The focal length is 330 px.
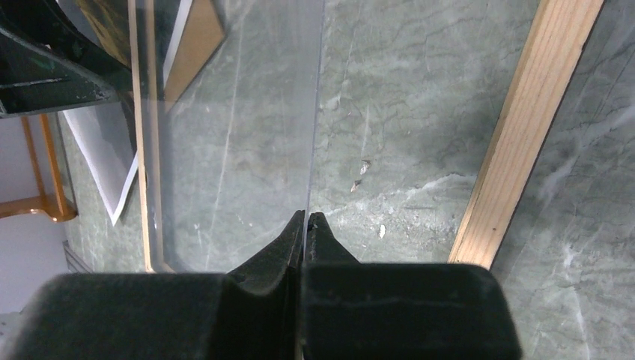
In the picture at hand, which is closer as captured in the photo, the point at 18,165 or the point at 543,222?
the point at 543,222

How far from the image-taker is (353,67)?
0.19m

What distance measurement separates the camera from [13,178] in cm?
67.5

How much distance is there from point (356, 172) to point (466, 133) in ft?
0.23

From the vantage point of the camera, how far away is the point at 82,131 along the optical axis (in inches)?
20.16

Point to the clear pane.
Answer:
[240, 150]

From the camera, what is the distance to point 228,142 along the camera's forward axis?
278mm

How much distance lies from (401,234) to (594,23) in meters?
0.13

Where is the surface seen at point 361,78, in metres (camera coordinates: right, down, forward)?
(0.022, -0.057, 0.186)

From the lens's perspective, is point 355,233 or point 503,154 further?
point 355,233

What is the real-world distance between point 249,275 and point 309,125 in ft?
0.50

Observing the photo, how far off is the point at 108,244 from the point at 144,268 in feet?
0.47

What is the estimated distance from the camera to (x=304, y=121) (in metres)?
0.22

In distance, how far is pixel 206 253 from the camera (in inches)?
13.52

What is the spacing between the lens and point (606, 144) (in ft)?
0.41

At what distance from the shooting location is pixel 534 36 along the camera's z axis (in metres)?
0.13

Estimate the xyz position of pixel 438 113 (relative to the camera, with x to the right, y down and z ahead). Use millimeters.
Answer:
(58, -32, 162)

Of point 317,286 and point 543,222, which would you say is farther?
point 543,222
